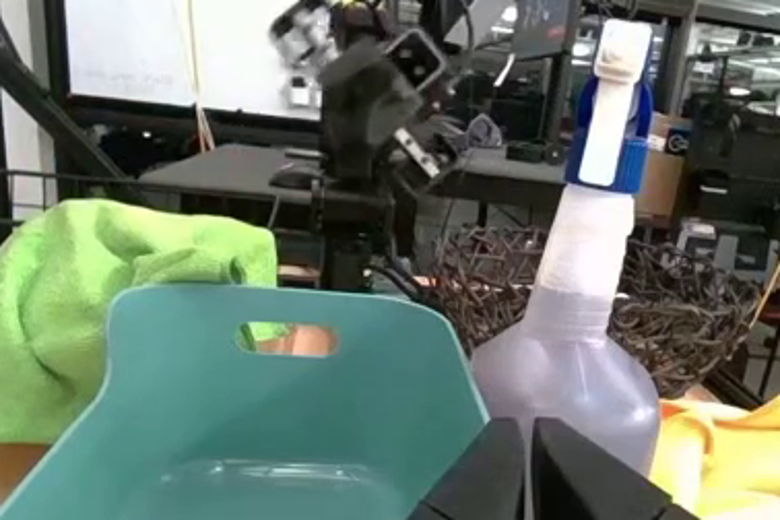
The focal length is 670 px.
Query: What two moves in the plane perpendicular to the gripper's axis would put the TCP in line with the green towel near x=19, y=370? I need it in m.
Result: 0.273 metres to the left / 0.100 metres down
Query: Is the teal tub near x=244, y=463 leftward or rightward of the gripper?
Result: Left
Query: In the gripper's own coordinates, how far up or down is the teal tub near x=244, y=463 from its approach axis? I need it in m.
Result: 0.168 metres down
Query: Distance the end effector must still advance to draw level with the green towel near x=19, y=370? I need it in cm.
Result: 25.7 centimetres
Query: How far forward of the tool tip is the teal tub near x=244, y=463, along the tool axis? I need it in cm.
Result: 26.9 centimetres
